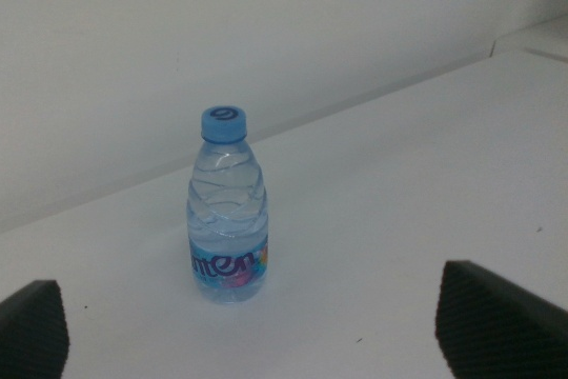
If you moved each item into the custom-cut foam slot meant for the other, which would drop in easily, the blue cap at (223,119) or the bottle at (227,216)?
the blue cap
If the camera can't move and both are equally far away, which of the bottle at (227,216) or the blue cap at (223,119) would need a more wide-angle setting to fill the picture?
the bottle
